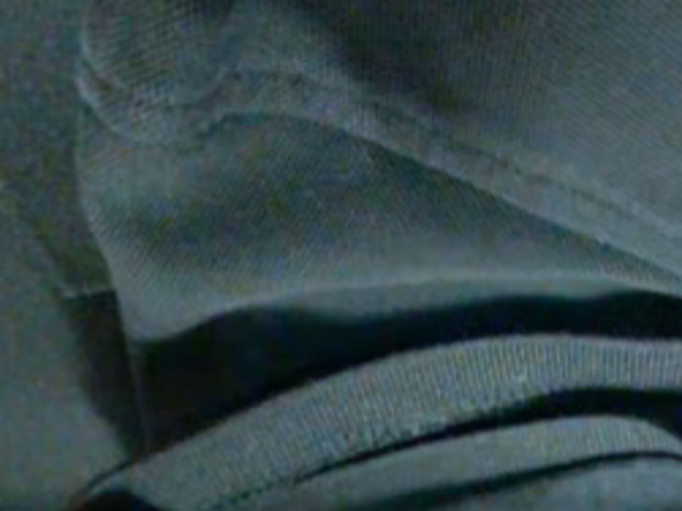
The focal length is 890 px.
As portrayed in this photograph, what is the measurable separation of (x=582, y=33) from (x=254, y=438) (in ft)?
0.274

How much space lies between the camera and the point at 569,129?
122mm

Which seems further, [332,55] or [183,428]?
[183,428]

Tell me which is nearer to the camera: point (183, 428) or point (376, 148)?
point (376, 148)

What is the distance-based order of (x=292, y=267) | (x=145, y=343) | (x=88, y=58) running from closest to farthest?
(x=88, y=58) < (x=292, y=267) < (x=145, y=343)

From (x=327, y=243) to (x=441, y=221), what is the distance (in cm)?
1.7

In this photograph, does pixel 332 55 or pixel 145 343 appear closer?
pixel 332 55

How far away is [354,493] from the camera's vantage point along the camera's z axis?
157mm

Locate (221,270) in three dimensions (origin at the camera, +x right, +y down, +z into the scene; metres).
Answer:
(-0.017, 0.002, 0.132)

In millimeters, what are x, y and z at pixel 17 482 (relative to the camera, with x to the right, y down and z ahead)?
(-63, 45, 180)

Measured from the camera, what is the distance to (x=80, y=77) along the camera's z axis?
4.47 inches

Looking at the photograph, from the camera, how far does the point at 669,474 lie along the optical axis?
0.155 meters

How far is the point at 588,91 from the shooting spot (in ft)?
0.393

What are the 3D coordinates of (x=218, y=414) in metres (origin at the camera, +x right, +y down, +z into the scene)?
(-0.021, 0.029, 0.161)

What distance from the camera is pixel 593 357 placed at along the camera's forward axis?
14.8 centimetres

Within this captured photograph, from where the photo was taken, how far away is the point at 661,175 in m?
0.126

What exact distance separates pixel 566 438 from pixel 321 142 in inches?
2.84

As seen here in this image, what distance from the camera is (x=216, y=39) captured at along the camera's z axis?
11.1 centimetres

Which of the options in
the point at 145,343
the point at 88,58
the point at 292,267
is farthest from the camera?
the point at 145,343

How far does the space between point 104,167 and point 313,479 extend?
6.7 cm

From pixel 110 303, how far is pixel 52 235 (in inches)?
0.66

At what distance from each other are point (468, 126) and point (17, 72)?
0.067 m

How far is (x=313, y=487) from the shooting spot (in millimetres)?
156
